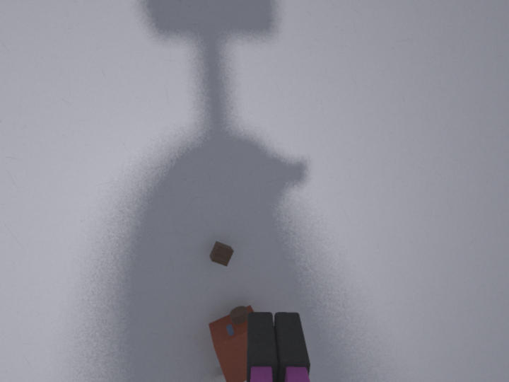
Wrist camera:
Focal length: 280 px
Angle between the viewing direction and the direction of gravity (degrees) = 18
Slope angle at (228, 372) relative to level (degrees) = 0
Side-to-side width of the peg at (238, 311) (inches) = 1.0
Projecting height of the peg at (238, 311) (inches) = 0.4
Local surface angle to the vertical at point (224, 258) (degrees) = 90
